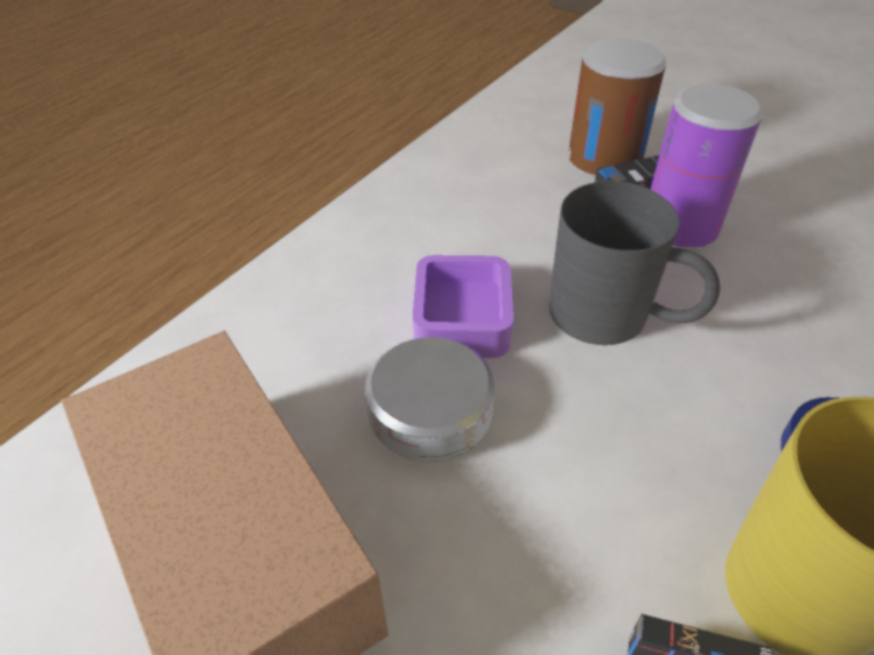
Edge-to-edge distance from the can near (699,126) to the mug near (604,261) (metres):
0.064 m
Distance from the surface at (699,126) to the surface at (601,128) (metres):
0.129 m
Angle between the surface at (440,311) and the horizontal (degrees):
0 deg
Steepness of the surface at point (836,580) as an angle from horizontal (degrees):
89 deg
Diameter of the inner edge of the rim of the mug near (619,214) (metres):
0.079 m
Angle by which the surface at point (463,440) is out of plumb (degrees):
0 deg
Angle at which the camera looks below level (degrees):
46 deg
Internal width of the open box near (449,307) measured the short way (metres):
0.058 m
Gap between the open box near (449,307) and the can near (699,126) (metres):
0.147 m
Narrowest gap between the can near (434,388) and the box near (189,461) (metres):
0.059 m
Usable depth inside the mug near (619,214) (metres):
0.090 m
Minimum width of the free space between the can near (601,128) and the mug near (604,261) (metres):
0.140 m
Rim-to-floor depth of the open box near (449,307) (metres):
0.021 m
